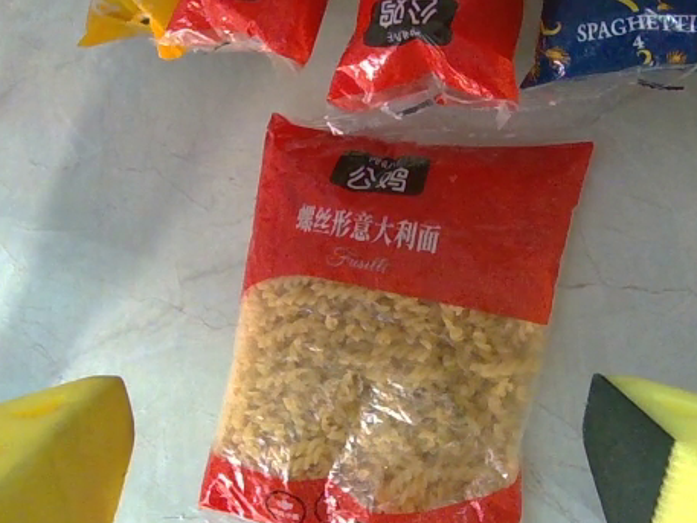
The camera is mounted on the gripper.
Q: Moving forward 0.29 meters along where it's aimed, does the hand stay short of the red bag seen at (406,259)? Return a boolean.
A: false
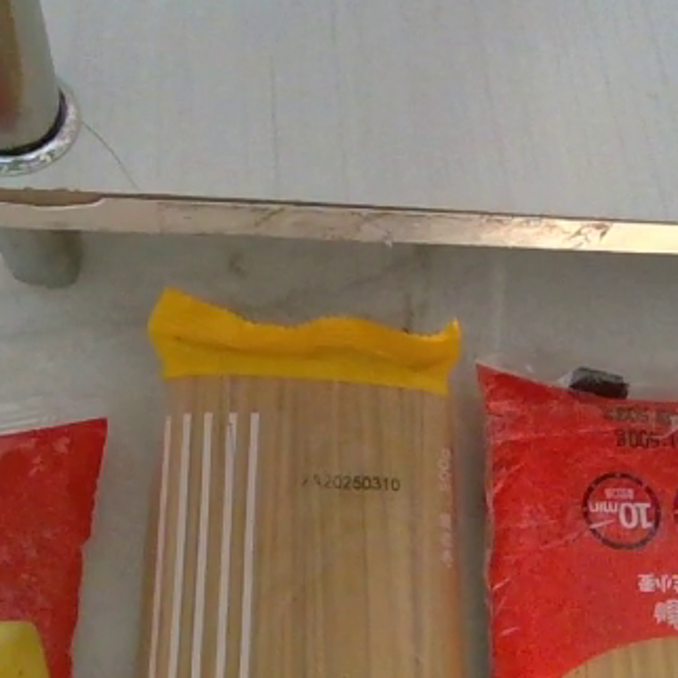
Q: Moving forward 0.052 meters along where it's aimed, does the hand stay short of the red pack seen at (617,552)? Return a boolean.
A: true
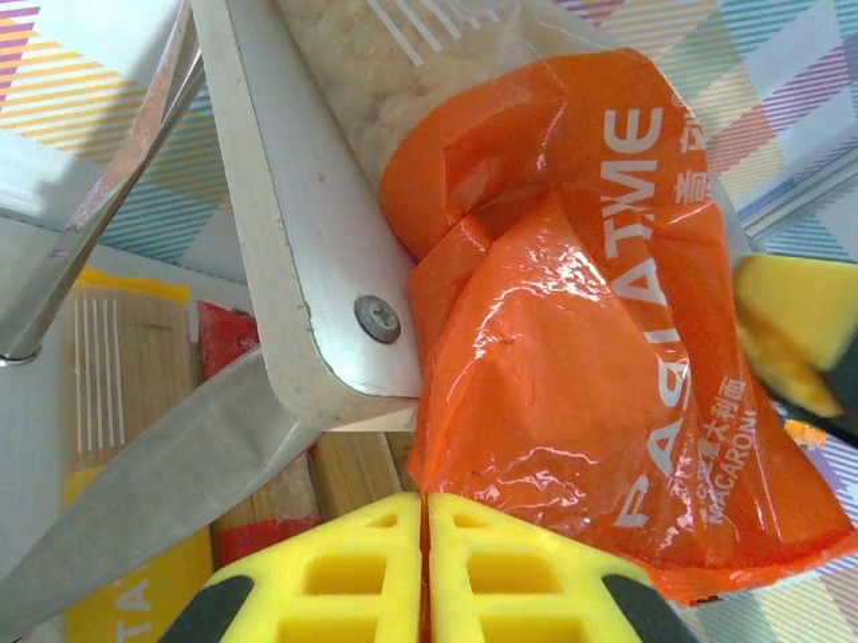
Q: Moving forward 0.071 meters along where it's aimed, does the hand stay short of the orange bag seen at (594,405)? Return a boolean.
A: false
